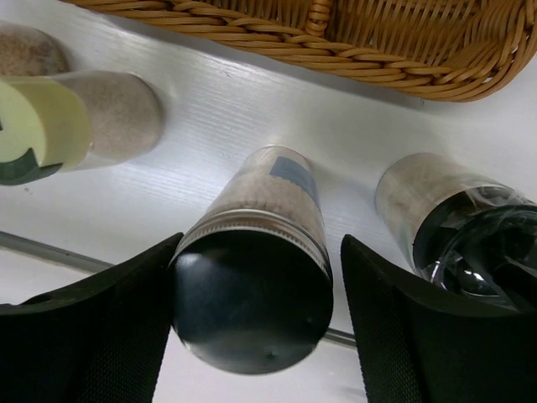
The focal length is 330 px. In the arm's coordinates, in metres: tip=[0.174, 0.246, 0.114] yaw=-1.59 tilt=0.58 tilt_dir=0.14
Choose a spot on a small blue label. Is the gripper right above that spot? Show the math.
Small blue label: pixel (286, 168)
Spot straight below the gripper: (262, 241)
Error right in the picture ≈ 0.007 m
Error up in the picture ≈ 0.026 m
Picture right, in the arm's axes = (cos(yaw), sin(yaw)) = (cos(-1.59), sin(-1.59)) = (-0.019, -1.000)
Picture up, in the arm's axes = (-sin(yaw), cos(yaw)) = (1.000, -0.019)
Move = error right * picture right + error up * picture up = 0.007 * (-0.019, -1.000) + 0.026 * (1.000, -0.019) = (0.026, -0.007) m
Goal = tip + move = (0.174, 0.246) + (0.026, -0.007) = (0.200, 0.239) m
Length of the move = sqrt(0.026^2 + (-0.007)^2) = 0.027 m
Lined up (within 0.02 m)? 0.027 >= 0.02, so no
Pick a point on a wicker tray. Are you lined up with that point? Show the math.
Wicker tray: pixel (431, 49)
Spot straight below the gripper: (262, 241)
Error right in the picture ≈ 0.093 m
Error up in the picture ≈ 0.091 m
Picture right, in the arm's axes = (cos(yaw), sin(yaw)) = (cos(-1.59), sin(-1.59)) = (-0.019, -1.000)
Picture up, in the arm's axes = (-sin(yaw), cos(yaw)) = (1.000, -0.019)
Move = error right * picture right + error up * picture up = 0.093 * (-0.019, -1.000) + 0.091 * (1.000, -0.019) = (0.089, -0.095) m
Goal = tip + move = (0.174, 0.246) + (0.089, -0.095) = (0.263, 0.151) m
Length of the move = sqrt(0.089^2 + (-0.095)^2) = 0.130 m
Lined up (within 0.02 m)? 0.130 >= 0.02, so no
